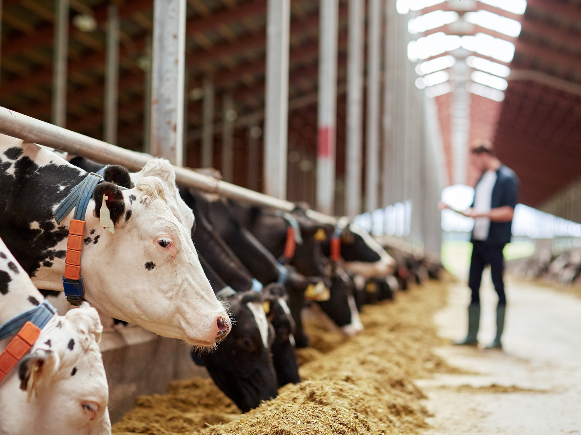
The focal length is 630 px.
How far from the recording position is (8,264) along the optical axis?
1.71 meters

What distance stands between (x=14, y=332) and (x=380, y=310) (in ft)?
23.8

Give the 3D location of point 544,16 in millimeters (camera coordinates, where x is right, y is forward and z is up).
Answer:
(7700, 19004, 6121)

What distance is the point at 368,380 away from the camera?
337 centimetres

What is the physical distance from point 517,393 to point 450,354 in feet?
5.38

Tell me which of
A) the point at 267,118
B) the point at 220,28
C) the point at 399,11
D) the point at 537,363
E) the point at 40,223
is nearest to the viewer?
the point at 40,223

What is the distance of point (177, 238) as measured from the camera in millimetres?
2098

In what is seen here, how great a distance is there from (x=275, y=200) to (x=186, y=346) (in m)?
2.08

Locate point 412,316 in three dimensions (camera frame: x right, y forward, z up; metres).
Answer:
(1.58, 8.13, -1.28)

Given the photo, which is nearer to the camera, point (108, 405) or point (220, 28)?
point (108, 405)

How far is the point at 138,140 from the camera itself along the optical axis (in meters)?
21.9

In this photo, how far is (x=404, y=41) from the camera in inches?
751

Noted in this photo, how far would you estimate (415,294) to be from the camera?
512 inches

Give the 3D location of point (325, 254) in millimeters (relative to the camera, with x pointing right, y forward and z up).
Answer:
(386, 6913, -407)

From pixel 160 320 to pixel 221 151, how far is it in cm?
2494

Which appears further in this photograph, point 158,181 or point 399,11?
point 399,11

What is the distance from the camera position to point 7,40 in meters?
13.9

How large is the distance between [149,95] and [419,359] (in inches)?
489

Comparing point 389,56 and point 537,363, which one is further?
point 389,56

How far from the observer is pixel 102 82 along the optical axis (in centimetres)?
1743

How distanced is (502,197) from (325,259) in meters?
1.84

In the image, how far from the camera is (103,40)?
15.2m

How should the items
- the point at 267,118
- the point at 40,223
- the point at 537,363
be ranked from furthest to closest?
the point at 267,118, the point at 537,363, the point at 40,223
